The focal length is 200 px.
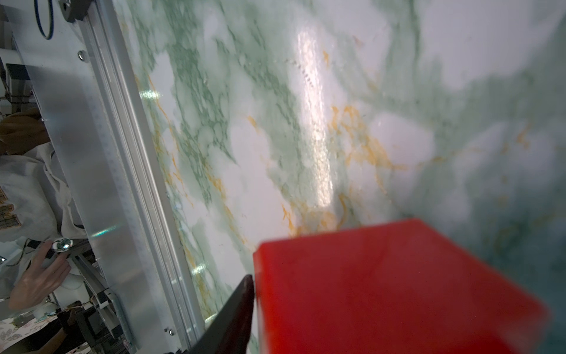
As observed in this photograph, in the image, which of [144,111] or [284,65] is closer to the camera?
[284,65]

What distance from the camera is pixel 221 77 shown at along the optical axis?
113mm

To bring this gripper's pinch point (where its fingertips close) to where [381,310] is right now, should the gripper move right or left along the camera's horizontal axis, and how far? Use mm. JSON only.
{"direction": "right", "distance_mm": 24}

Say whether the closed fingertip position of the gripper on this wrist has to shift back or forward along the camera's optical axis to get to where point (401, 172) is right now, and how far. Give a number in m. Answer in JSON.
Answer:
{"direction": "back", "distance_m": 0.020}

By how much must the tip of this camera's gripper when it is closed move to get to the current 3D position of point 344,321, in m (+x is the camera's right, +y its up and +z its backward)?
(0.013, 0.012, 0.040)

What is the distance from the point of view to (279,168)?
0.107 meters

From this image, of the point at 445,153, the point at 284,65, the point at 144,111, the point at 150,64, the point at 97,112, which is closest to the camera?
the point at 445,153

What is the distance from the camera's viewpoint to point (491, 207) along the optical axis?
0.209 feet

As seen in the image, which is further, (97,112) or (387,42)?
(97,112)

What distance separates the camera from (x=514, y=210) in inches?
2.40

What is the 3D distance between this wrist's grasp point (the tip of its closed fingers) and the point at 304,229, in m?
0.026

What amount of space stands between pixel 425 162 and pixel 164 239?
24.9 cm

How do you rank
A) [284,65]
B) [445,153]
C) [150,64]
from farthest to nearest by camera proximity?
1. [150,64]
2. [284,65]
3. [445,153]

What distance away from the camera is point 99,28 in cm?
18.5

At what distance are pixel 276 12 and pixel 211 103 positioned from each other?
2.44 inches

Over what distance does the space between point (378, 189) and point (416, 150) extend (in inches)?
0.78

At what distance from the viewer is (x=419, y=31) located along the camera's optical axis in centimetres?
6.2

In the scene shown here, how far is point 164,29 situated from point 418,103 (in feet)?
0.519

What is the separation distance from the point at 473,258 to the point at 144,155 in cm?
24.8

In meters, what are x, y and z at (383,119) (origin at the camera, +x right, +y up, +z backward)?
(0.033, 0.019, -0.074)

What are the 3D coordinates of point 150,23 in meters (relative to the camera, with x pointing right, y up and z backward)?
(-0.100, 0.097, -0.137)

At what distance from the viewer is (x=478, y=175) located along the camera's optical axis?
0.063m

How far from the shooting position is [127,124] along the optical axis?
0.199m

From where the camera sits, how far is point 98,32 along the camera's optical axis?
188mm

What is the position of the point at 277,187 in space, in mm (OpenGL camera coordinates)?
(-9, -7, -111)

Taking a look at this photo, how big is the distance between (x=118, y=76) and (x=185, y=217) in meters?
0.140
